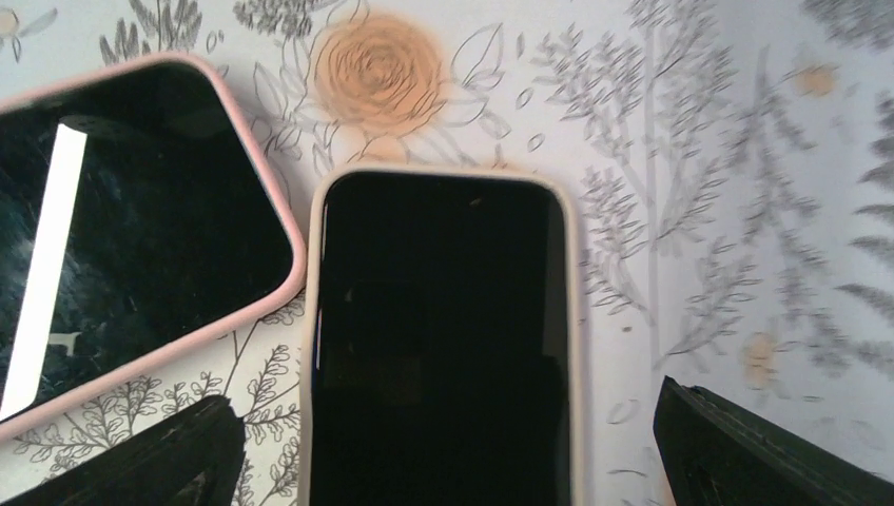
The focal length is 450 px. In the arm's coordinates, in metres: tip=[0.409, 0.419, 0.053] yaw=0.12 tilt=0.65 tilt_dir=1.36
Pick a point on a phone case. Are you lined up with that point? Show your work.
Phone case: pixel (38, 415)
Going straight down, the gripper lands at: (433, 398)
Offset right in the picture ~ -0.094 m
Offset up in the picture ~ -0.001 m
Picture right, in the arm's axes = (cos(yaw), sin(yaw)) = (cos(0.12), sin(0.12)) = (0.993, 0.120)
Picture up, in the arm's axes = (-sin(yaw), cos(yaw)) = (-0.120, 0.993)
Move = offset right * picture right + offset up * picture up = -0.094 * (0.993, 0.120) + (-0.001) * (-0.120, 0.993) = (-0.093, -0.012) m
Target = tip + move = (0.409, 0.419) + (-0.093, -0.012) = (0.316, 0.407) m
Length of the move = sqrt((-0.093)**2 + (-0.012)**2) = 0.094 m
Lined up (within 0.02 m)? 0.094 >= 0.02, so no
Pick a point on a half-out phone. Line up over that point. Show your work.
Half-out phone: pixel (153, 255)
Going straight down, the gripper lands at: (433, 398)
Offset right in the picture ~ -0.072 m
Offset up in the picture ~ 0.038 m
Picture right, in the arm's axes = (cos(yaw), sin(yaw)) = (cos(0.12), sin(0.12)) = (0.993, 0.120)
Picture up, in the arm's axes = (-sin(yaw), cos(yaw)) = (-0.120, 0.993)
Move = offset right * picture right + offset up * picture up = -0.072 * (0.993, 0.120) + 0.038 * (-0.120, 0.993) = (-0.076, 0.029) m
Target = tip + move = (0.409, 0.419) + (-0.076, 0.029) = (0.333, 0.448) m
Length of the move = sqrt((-0.076)**2 + 0.029**2) = 0.081 m
Lined up before the move (within 0.02 m)? 0.081 >= 0.02, so no
